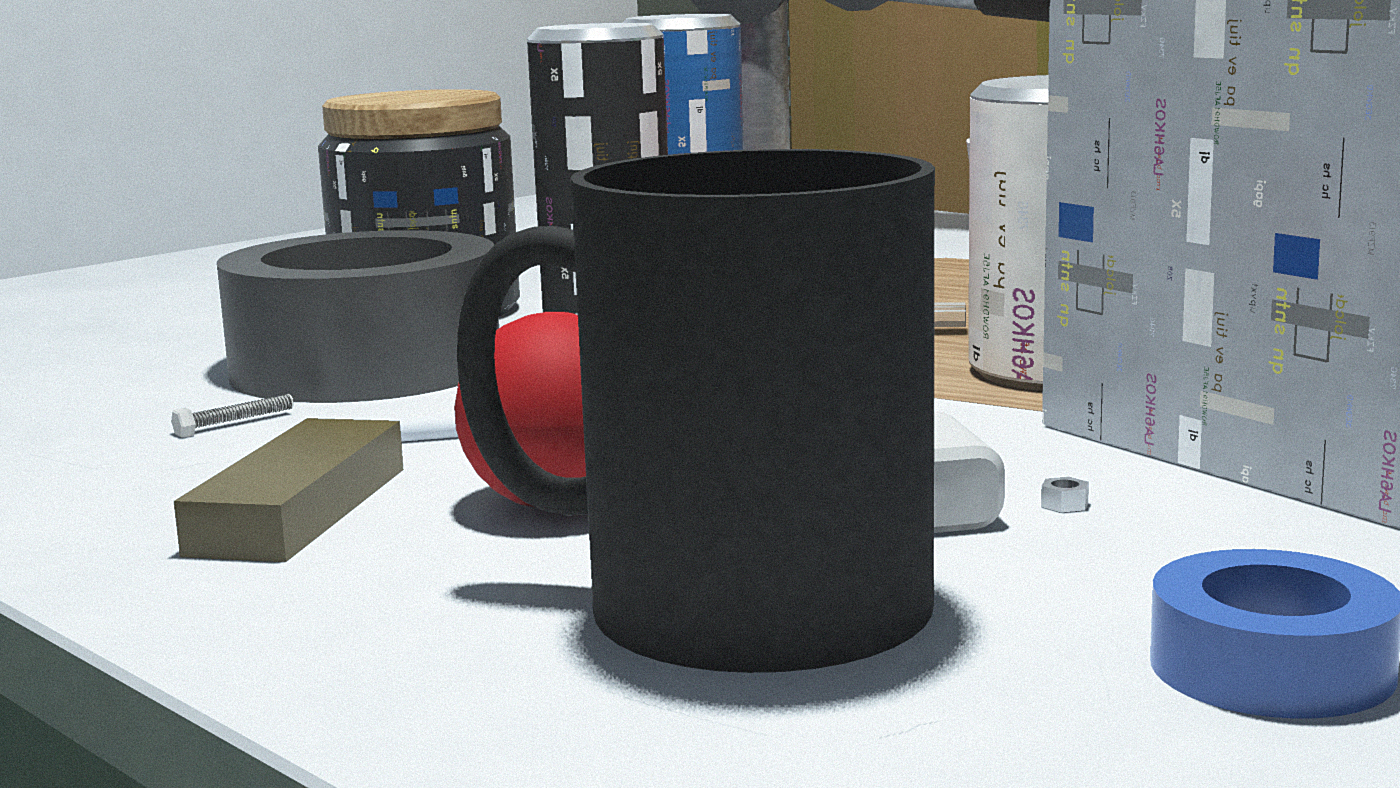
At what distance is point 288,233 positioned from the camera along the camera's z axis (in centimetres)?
105.9

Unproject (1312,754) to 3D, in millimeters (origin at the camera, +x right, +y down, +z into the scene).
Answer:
(125, 74, 352)

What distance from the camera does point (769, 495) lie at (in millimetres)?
390

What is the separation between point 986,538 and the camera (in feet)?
1.590

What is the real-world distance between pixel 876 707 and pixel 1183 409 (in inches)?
7.99

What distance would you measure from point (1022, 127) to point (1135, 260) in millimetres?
89

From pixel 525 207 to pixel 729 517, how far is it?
768mm

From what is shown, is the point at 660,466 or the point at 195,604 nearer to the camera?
the point at 660,466

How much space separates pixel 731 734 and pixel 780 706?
0.057 ft

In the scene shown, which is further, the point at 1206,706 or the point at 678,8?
the point at 678,8

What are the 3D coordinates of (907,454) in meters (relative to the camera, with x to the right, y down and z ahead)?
(0.049, 0.014, 0.404)

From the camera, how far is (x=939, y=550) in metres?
0.476

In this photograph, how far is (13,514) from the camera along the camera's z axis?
535 millimetres

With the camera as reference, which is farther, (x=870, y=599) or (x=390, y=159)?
(x=390, y=159)

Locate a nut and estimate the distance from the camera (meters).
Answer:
(1065, 494), 0.502 meters

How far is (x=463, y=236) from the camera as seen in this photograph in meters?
0.727

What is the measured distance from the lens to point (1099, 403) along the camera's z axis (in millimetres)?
567

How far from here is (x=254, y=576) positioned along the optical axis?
18.66 inches
